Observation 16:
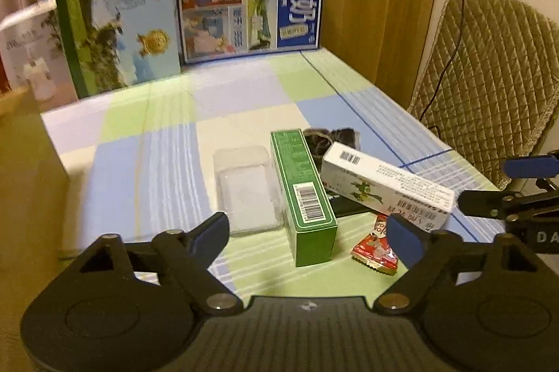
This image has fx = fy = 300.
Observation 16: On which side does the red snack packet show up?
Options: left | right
right
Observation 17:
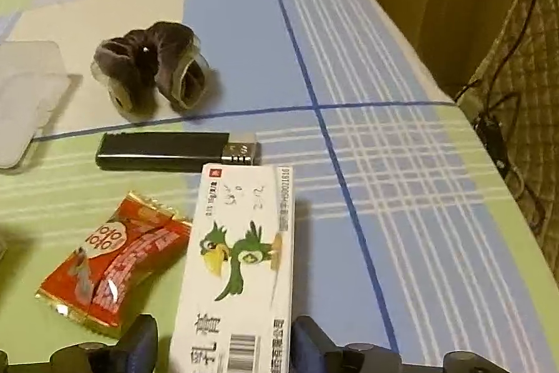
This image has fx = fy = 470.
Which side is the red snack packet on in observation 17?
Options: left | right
left
